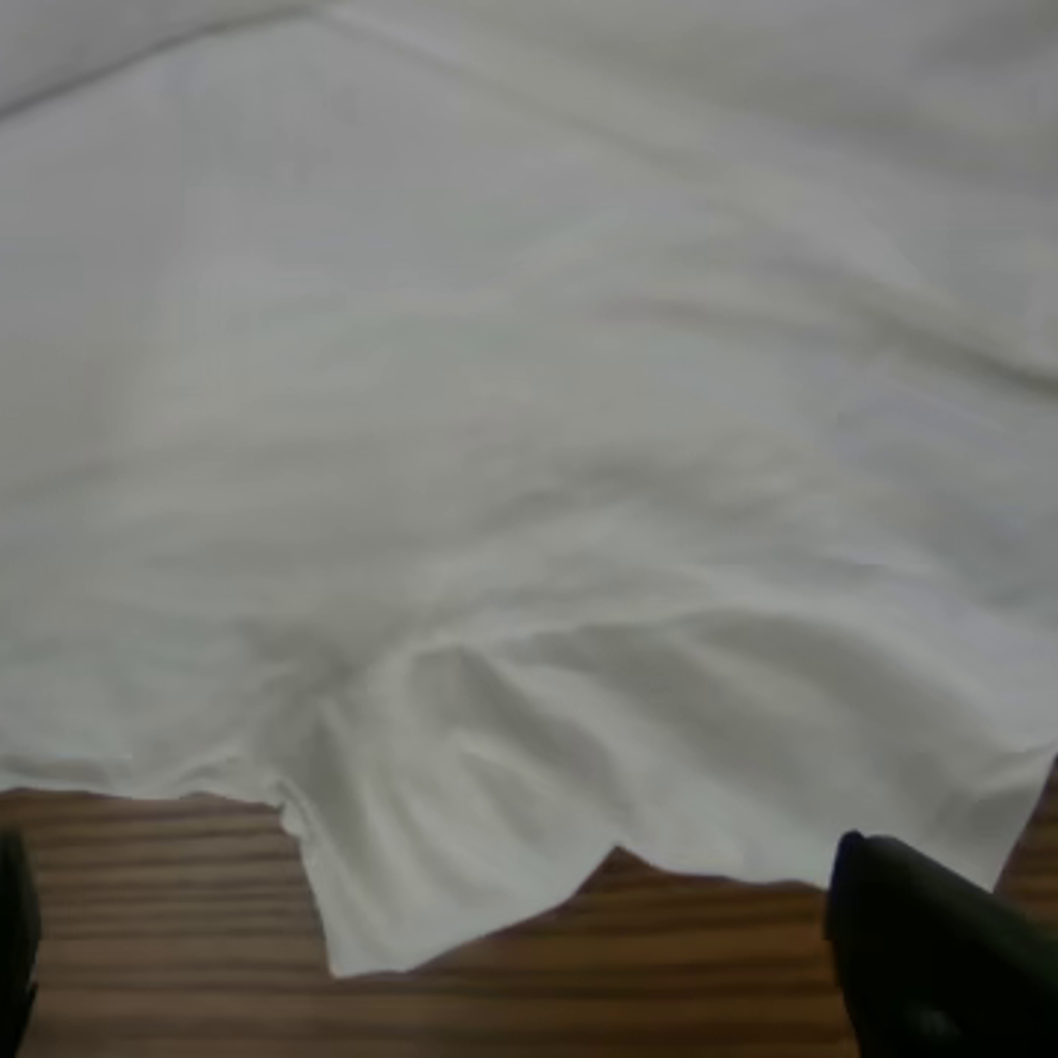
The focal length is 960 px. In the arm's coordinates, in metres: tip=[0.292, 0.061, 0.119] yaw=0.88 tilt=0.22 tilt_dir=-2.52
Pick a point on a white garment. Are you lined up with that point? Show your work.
White garment: at (456, 436)
Where the gripper would land: (578, 474)
Error right in the picture ≈ -0.028 m
Error up in the picture ≈ 0.008 m
Picture right, in the arm's axes = (cos(yaw), sin(yaw)) = (cos(0.88), sin(0.88)) = (0.637, 0.771)
Picture up, in the arm's axes = (-sin(yaw), cos(yaw)) = (-0.771, 0.637)
Move = error right * picture right + error up * picture up = -0.028 * (0.637, 0.771) + 0.008 * (-0.771, 0.637) = (-0.024, -0.016) m
Target = tip + move = (0.292, 0.061) + (-0.024, -0.016) = (0.268, 0.045) m
Distance to move = sqrt((-0.024)^2 + (-0.016)^2) = 0.029 m
Lined up (within 0.02 m)? 0.029 >= 0.02, so no
